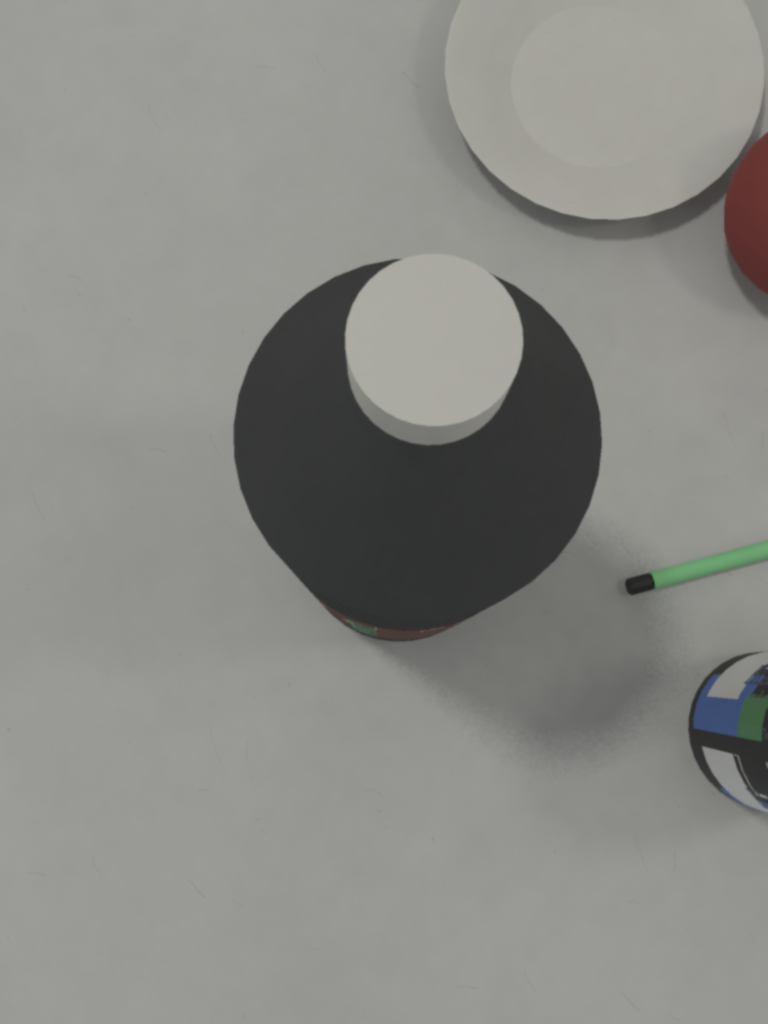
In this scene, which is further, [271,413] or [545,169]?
[545,169]

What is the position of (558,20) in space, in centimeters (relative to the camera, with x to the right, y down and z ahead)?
(8.2, -23.2, 52.6)

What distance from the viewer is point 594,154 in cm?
51.7

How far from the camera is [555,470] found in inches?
9.47

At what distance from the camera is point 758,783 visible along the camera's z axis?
40.1 centimetres

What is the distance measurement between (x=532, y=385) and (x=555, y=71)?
353 mm

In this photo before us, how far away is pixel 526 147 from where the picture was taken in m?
0.513

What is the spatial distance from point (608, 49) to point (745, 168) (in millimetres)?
103

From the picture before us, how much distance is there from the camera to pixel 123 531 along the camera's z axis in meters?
0.496

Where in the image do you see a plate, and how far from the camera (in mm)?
(605, 97), 521 mm

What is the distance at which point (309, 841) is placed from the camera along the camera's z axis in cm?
47.8

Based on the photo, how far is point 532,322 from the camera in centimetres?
24.7

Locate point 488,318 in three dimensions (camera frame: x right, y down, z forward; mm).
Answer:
(18, -33, 188)

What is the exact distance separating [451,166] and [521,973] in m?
0.361

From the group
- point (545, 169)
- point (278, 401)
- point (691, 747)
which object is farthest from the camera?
point (545, 169)

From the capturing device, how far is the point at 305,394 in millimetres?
229

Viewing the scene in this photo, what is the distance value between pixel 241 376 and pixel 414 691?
0.161 meters
